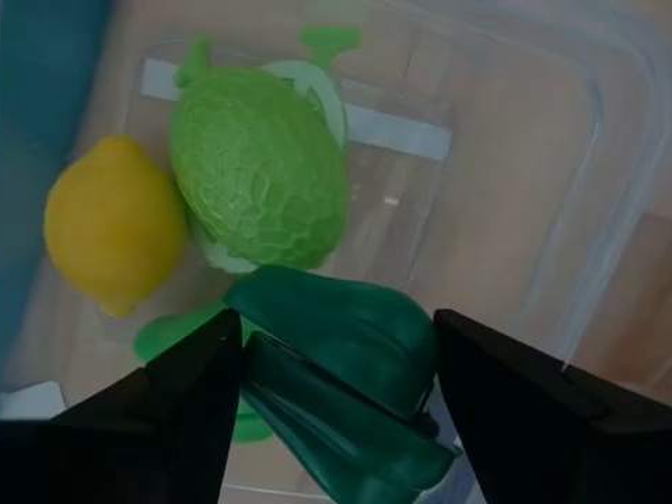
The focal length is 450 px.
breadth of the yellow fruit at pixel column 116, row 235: 4.3 cm
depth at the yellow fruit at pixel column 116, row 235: 13.3 cm
